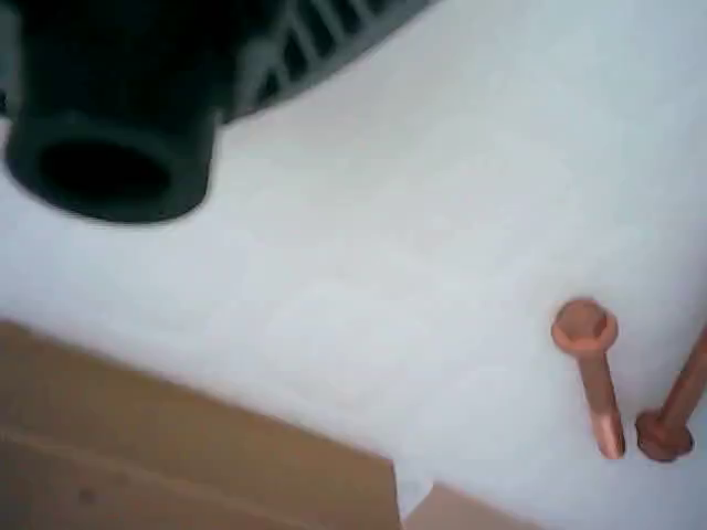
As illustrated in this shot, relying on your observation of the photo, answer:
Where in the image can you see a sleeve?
(111, 155)

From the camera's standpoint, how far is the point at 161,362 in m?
0.29
